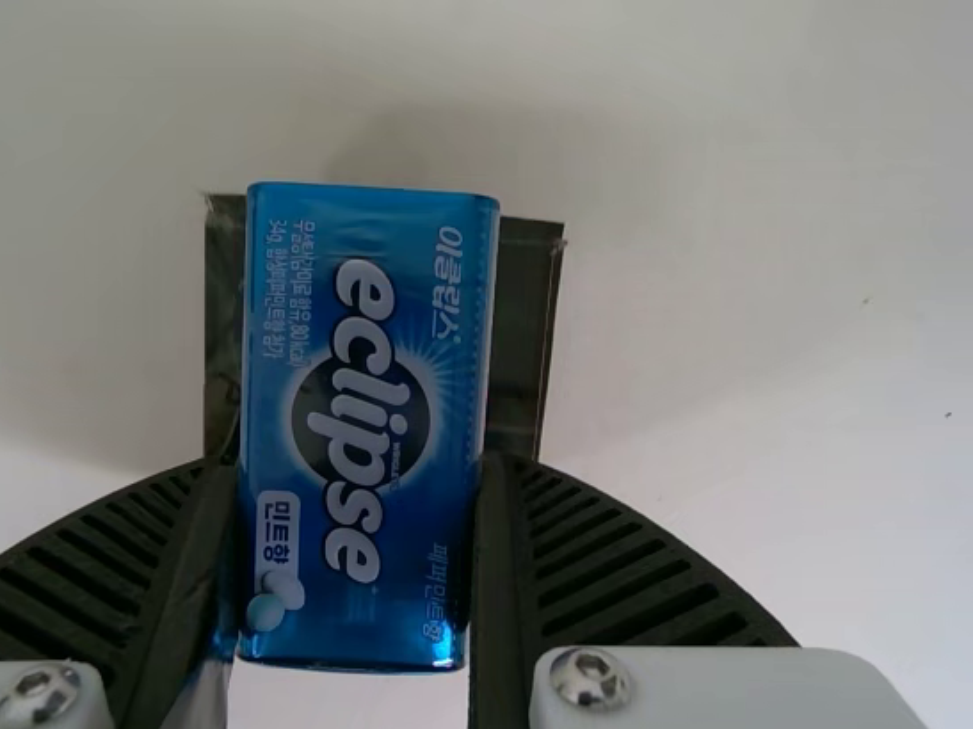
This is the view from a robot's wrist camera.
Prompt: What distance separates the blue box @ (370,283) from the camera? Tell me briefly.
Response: The z-distance from the camera to the blue box @ (370,283) is 10.6 cm.

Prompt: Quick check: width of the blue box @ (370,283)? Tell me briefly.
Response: To fit around the blue box @ (370,283), the fingers should spread 3.8 cm.

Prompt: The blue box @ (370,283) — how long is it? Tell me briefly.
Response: Tip to tip, the blue box @ (370,283) measures about 7.5 cm.

